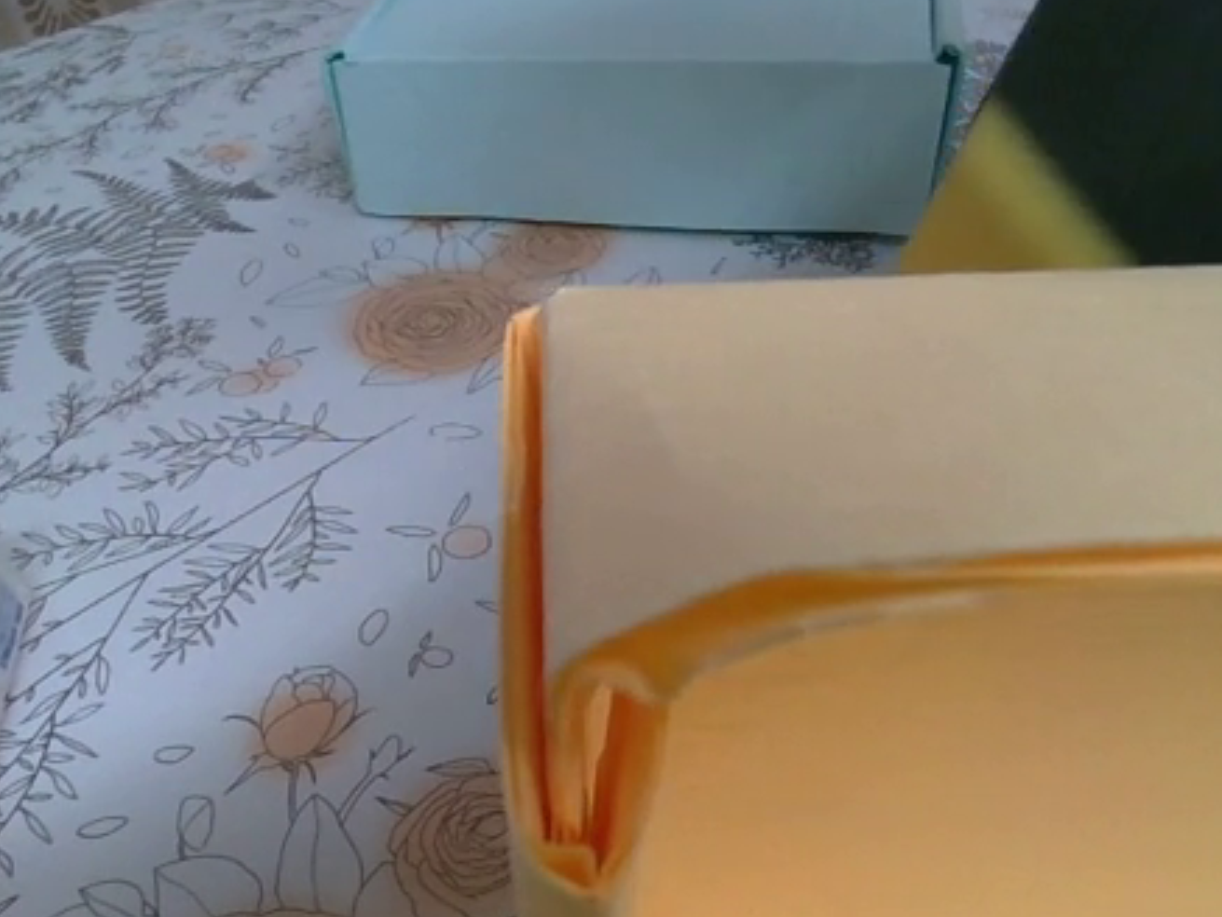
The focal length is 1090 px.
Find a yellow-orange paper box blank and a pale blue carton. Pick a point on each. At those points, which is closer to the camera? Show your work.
Yellow-orange paper box blank: at (899, 591), depth ≈ 5.1 cm
Pale blue carton: at (619, 79), depth ≈ 25.6 cm
Compare the depths: 5.1 < 25.6
Answer: yellow-orange paper box blank
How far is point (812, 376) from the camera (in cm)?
6.1
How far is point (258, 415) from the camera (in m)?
0.238
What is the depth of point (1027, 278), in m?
0.065
